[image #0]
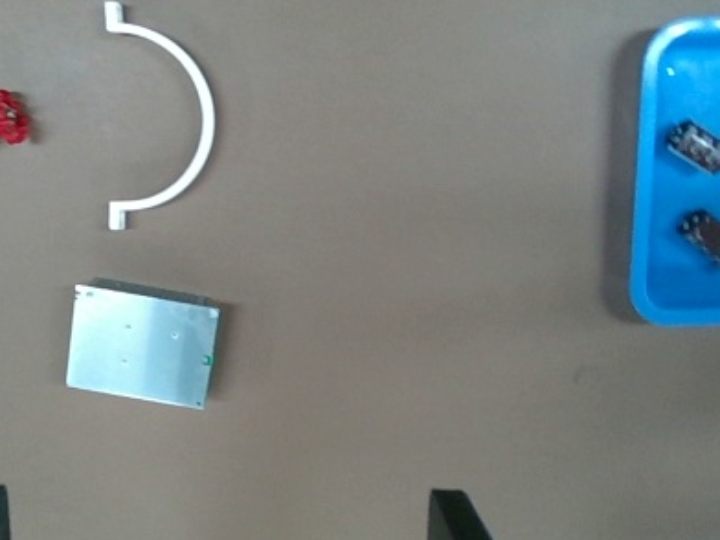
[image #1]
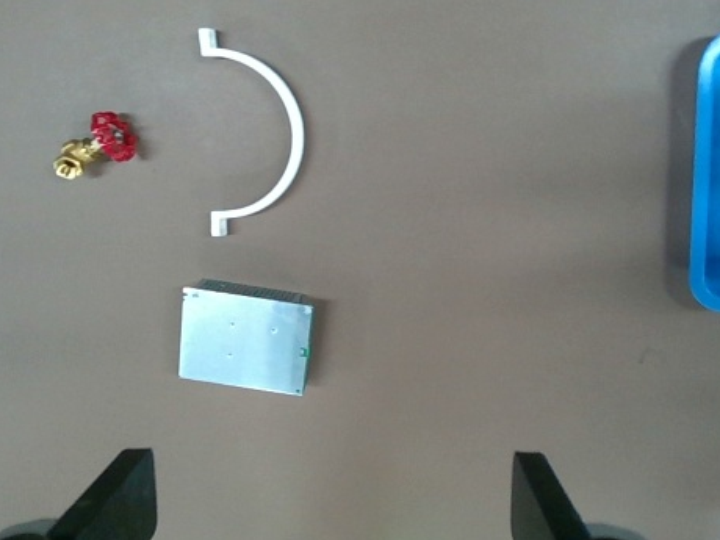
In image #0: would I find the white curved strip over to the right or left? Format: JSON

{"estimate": "left"}

